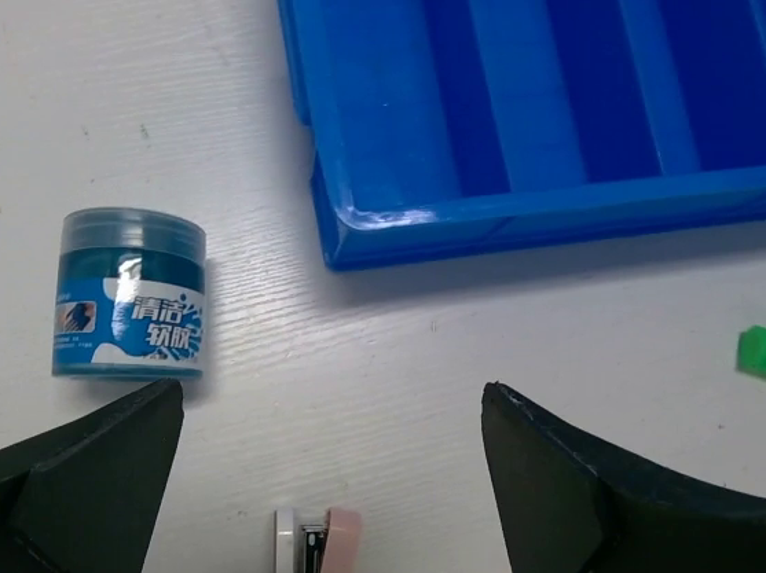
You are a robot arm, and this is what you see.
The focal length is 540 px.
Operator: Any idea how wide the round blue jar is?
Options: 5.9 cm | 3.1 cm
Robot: 5.9 cm
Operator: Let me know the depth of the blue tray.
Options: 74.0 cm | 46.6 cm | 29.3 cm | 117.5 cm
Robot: 29.3 cm
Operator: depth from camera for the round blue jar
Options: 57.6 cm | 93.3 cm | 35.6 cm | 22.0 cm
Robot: 22.0 cm
